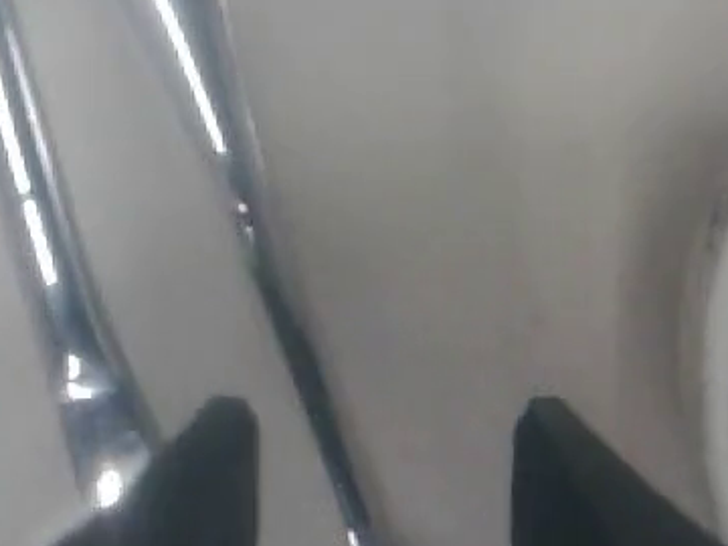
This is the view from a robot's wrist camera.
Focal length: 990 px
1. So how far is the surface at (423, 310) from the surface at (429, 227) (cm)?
1.5 cm
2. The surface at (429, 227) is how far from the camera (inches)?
7.0 in
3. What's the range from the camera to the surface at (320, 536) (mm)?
182 mm
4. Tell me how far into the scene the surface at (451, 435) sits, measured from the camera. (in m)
0.183 m
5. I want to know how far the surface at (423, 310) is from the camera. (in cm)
17.9 cm
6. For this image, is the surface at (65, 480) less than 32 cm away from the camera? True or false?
true
